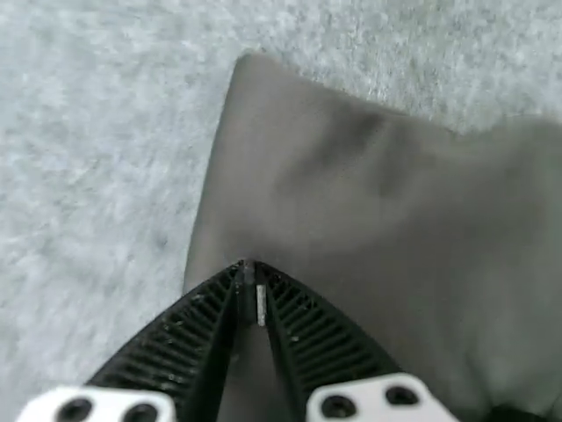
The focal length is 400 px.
the spot at (192, 45) depth (from camera) - 13.3 centimetres
the spot at (270, 239) camera range - 13.5 centimetres
the spot at (76, 265) camera depth - 13.2 centimetres
the spot at (162, 82) camera range - 13.3 centimetres
estimated depth of the spot at (118, 272) - 13.5 centimetres
measured distance the spot at (270, 239) to the spot at (76, 265) - 6.5 centimetres
viewer distance to the spot at (196, 32) - 13.3 centimetres
the spot at (258, 69) distance from lens - 13.7 centimetres
